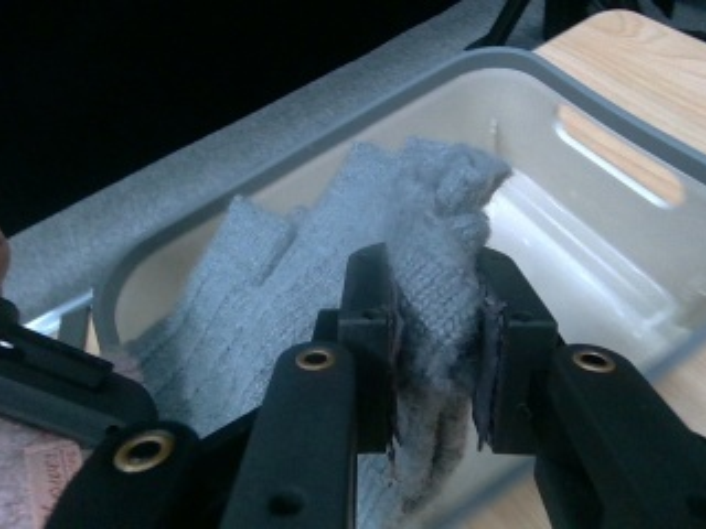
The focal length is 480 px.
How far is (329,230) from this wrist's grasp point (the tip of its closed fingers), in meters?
0.03

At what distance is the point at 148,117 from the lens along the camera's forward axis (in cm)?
104.8

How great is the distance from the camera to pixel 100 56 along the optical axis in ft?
2.98

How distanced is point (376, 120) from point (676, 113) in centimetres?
22.1

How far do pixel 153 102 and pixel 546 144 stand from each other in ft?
3.10

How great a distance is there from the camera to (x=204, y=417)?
10.7cm

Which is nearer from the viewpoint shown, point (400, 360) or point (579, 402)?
point (579, 402)

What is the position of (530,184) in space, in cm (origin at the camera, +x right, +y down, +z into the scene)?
(11.8, -5.3, 31.0)

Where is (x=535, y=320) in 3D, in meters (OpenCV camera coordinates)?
(0.029, 0.009, 0.074)

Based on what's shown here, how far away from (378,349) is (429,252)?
2.6cm

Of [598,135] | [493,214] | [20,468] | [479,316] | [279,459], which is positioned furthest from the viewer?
[493,214]

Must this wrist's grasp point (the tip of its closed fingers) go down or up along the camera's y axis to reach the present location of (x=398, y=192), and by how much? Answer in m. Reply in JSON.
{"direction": "up", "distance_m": 0.023}

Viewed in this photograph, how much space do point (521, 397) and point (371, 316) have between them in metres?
0.03

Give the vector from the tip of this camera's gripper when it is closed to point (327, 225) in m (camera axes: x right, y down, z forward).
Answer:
(-0.021, -0.016, 0.007)

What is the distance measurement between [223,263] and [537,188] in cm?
23.9

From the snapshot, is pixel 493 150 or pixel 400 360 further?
pixel 493 150

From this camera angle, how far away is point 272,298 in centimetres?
11.5

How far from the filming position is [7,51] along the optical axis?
0.84 metres

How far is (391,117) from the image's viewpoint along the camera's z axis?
0.27 metres

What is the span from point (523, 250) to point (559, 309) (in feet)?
0.14

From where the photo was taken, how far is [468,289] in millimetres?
87

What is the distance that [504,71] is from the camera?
0.27m

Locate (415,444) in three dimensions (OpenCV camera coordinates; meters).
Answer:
(0.012, 0.033, 0.087)

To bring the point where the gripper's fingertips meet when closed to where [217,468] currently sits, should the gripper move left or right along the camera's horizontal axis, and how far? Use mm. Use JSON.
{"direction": "left", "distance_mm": 33}

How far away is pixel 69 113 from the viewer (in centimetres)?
96.0

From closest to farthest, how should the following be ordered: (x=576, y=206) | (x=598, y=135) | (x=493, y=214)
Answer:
(x=598, y=135)
(x=576, y=206)
(x=493, y=214)

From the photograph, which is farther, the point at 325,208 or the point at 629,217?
the point at 629,217
